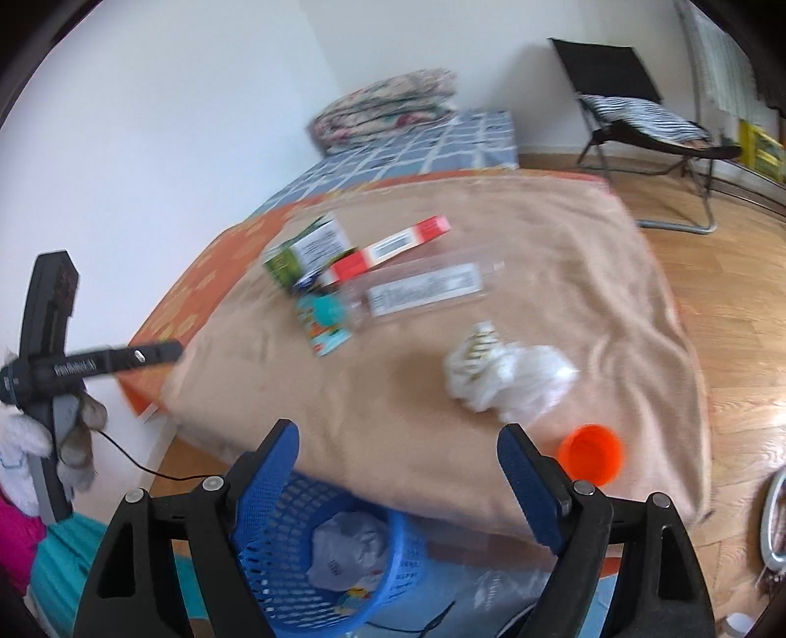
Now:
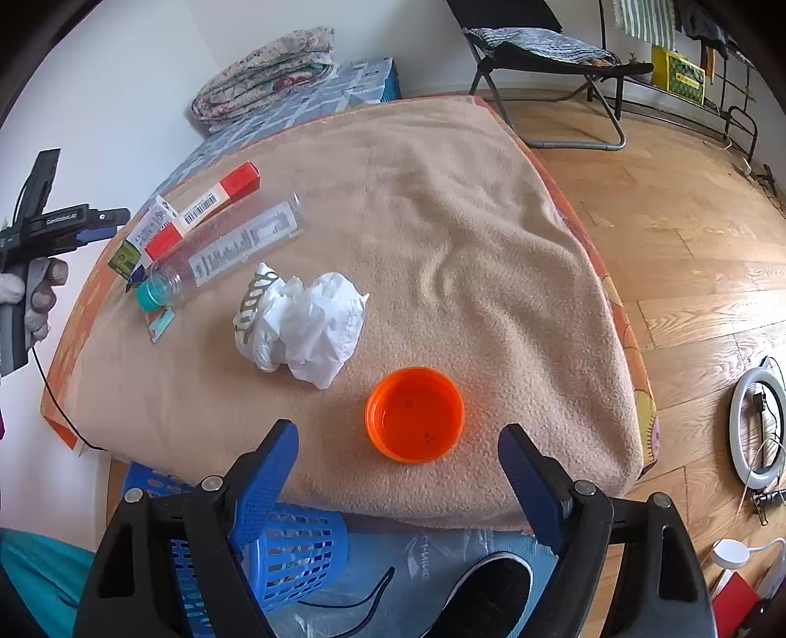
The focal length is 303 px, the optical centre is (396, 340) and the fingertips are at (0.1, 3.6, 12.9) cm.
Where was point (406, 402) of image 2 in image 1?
[578, 448]
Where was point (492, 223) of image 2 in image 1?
[637, 322]
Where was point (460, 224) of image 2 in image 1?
[618, 321]
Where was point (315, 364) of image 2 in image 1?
[525, 411]
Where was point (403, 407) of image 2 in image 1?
[577, 451]
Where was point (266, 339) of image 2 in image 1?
[493, 387]
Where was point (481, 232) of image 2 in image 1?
[631, 330]
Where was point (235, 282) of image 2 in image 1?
[426, 324]
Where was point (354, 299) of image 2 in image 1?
[572, 371]
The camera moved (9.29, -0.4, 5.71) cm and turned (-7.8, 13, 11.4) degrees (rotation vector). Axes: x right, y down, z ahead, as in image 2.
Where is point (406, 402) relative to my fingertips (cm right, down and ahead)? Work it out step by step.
Match in image 1: (578, 448)
Lens distortion: too large to triangulate
Depth ≈ 14.8 cm
Right of the camera = (x − centre x) × depth ÷ focal length = (406 − 396) × 14.8 ÷ 303 = 0.5 cm
Down from the camera = (y − centre y) × depth ÷ focal length = (402 − 340) × 14.8 ÷ 303 = 3.0 cm
From the fingertips = (right, down, depth) − fingertips = (0.5, 3.0, 14.8) − (0.1, 3.6, 12.9) = (0.4, -0.6, 1.9) cm
Between the fingers? no
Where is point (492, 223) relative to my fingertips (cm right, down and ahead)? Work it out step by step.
Match in image 1: (637, 322)
Lens distortion: too large to triangulate
Depth ≈ 19.8 cm
Right of the camera ≈ 6.9 cm
Down from the camera ≈ -8.5 cm
From the fingertips = (right, down, depth) − fingertips = (6.9, -8.5, 19.8) − (0.1, 3.6, 12.9) = (6.8, -12.1, 6.9) cm
Between the fingers? no
